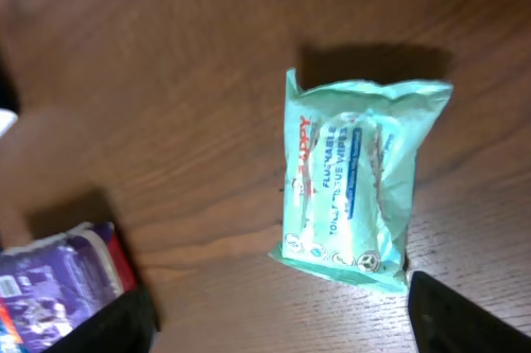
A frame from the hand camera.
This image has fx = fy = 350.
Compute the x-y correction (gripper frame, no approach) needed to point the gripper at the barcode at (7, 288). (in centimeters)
Left 22.4 centimeters; down 13.3 centimeters.
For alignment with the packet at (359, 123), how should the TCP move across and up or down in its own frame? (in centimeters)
Right 3.9 centimeters; up 3.2 centimeters.
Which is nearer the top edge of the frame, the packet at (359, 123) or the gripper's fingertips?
The packet at (359, 123).
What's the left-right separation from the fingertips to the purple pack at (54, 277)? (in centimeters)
Left 16.6 centimeters.
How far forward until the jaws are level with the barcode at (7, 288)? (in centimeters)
About 15.3 centimeters.
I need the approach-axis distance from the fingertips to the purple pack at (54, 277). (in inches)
About 5.3 inches.
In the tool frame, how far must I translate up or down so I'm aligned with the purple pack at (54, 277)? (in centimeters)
Down 10.5 centimeters.
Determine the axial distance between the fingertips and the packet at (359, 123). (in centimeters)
About 7.6 centimeters.
